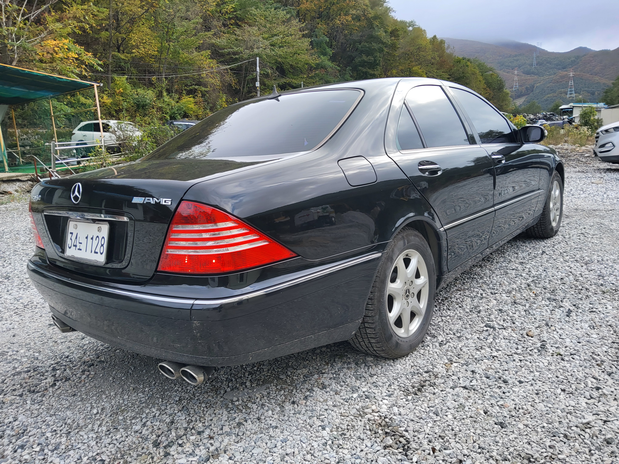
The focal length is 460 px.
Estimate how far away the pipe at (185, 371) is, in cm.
170.9
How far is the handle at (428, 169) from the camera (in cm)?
234.6
